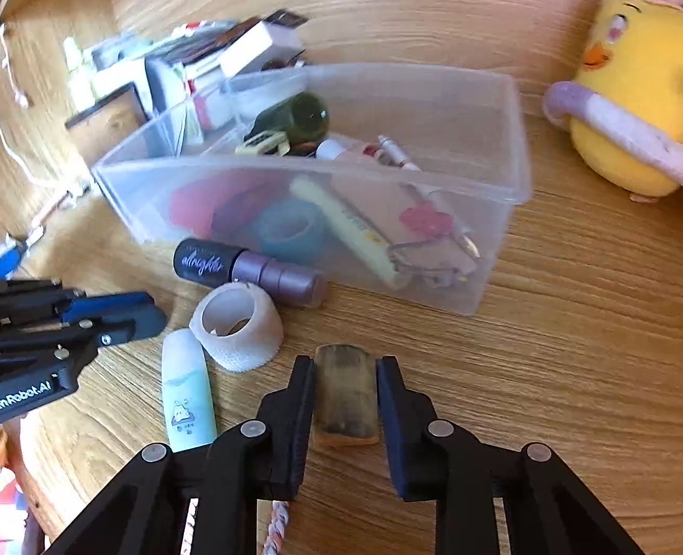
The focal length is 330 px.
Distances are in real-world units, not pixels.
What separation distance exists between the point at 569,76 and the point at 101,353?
0.48 metres

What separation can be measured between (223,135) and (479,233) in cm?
27.3

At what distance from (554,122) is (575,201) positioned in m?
0.10

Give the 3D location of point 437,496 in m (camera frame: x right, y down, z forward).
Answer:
(0.023, 0.051, 0.061)

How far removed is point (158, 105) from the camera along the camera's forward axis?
11.24 inches

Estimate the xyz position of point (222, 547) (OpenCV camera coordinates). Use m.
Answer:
(-0.021, 0.047, 0.039)

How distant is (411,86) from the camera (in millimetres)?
211

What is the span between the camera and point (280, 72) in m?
0.24

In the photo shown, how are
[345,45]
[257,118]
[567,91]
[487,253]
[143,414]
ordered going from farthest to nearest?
1. [345,45]
2. [257,118]
3. [567,91]
4. [143,414]
5. [487,253]

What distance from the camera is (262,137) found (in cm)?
23.1

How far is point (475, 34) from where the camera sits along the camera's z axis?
9.72 inches

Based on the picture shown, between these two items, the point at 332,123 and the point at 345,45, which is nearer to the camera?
the point at 332,123

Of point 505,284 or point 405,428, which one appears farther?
point 505,284

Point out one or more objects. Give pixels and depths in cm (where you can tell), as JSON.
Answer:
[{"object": "clear bin", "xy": [507, 148]}, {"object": "flat brown block", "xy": [346, 396], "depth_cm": 11.3}]

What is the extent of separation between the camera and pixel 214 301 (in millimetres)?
145

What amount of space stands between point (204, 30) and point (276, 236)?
0.983 ft

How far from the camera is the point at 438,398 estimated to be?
0.403 feet

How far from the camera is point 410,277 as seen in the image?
14.1 cm
